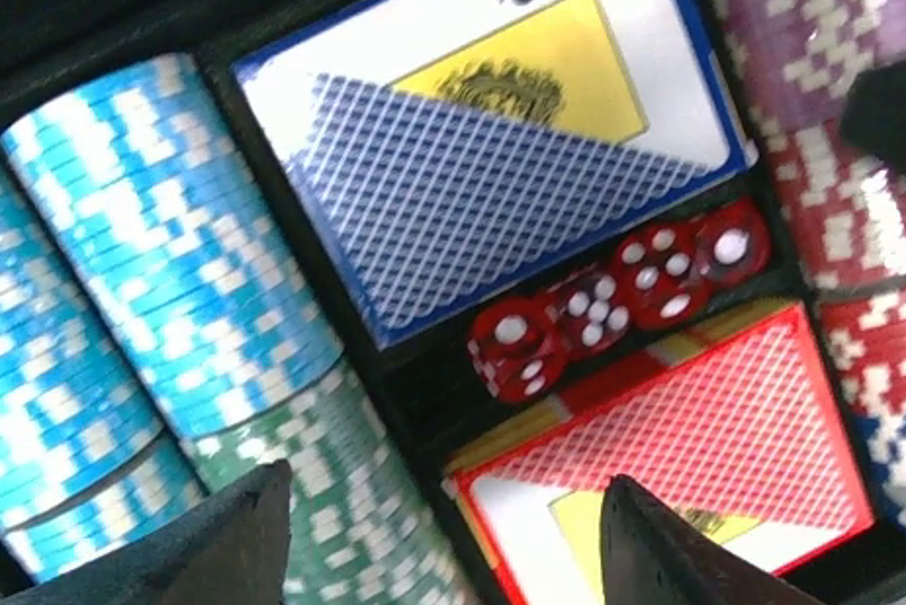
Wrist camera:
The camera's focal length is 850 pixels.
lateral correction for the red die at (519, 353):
Right.
